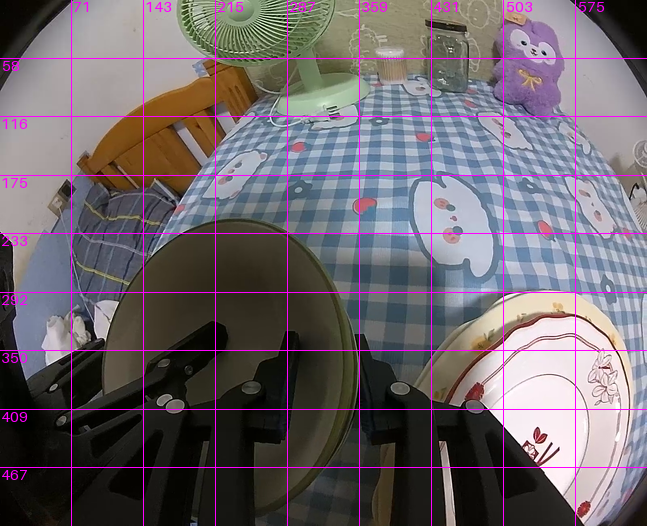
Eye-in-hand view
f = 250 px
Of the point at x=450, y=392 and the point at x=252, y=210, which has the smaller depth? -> the point at x=450, y=392
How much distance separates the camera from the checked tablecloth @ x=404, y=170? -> 0.232 m
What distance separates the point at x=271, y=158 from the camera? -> 0.295 m
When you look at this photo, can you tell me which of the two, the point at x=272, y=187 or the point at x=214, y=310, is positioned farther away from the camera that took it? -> the point at x=272, y=187
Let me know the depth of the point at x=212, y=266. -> 0.123 m
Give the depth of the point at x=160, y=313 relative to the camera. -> 0.120 m
